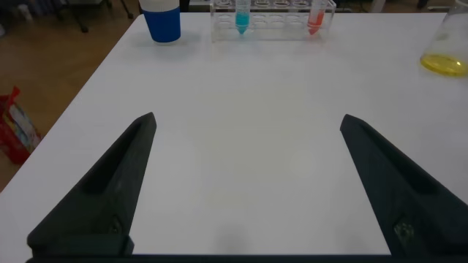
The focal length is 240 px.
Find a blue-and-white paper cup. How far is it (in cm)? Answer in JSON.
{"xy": [161, 10], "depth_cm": 42.3}
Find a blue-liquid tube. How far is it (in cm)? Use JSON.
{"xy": [244, 19], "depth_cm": 45.8}
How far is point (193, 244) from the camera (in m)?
0.21
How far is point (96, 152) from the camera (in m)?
0.28
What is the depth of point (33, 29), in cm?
225.7
